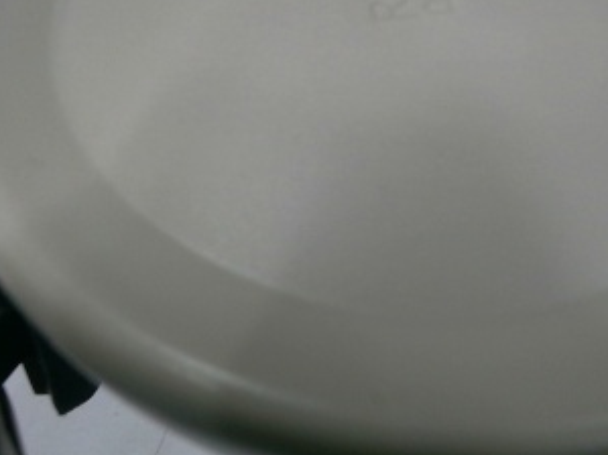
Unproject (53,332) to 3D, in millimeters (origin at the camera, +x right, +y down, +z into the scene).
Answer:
(-43, 18, 78)

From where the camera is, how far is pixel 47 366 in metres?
0.076

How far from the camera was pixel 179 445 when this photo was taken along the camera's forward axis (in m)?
0.171

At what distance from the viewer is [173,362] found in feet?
0.250

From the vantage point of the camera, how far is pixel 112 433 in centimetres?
17.4

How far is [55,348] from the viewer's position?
0.253 feet

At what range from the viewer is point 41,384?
0.254 feet

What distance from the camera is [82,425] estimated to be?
17.6 centimetres

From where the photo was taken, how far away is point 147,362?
3.02 inches

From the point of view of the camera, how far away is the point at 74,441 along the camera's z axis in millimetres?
174
